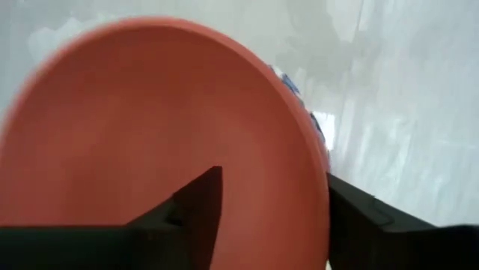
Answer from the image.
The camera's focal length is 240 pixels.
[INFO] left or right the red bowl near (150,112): left
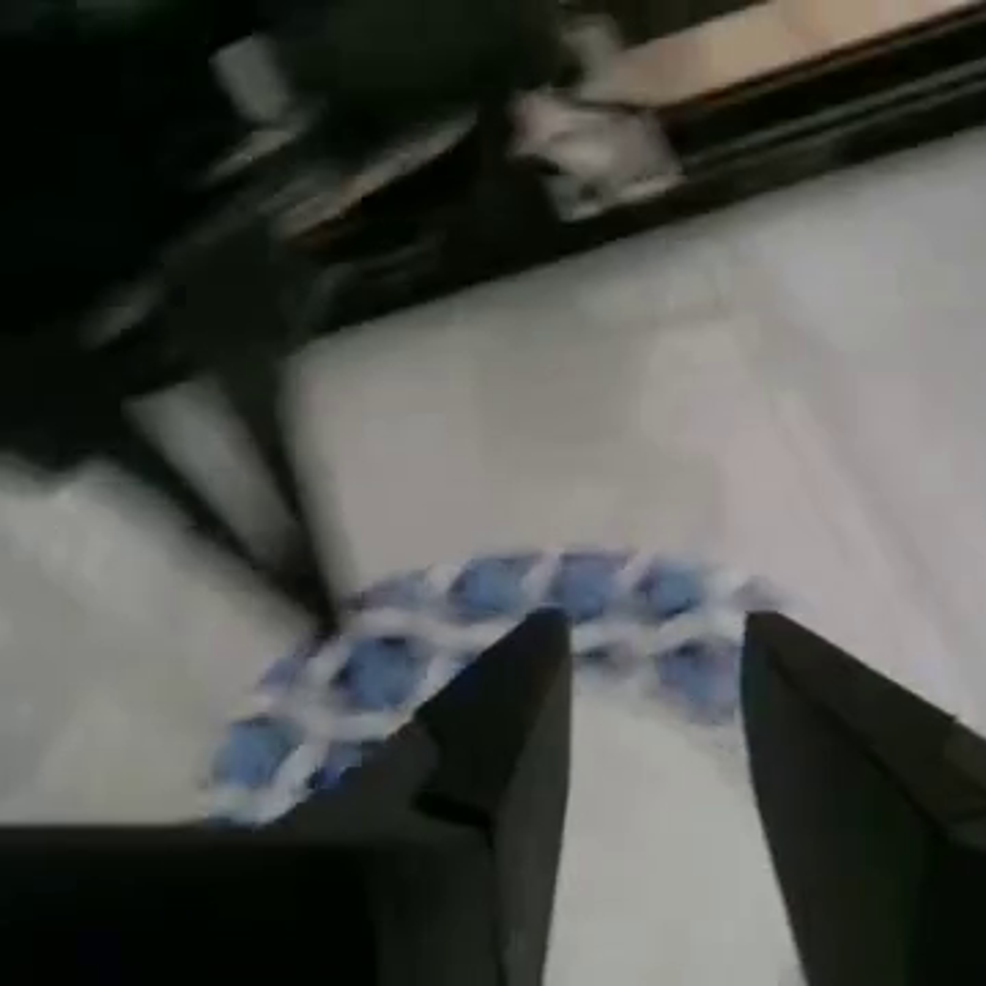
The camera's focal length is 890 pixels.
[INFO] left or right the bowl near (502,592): left
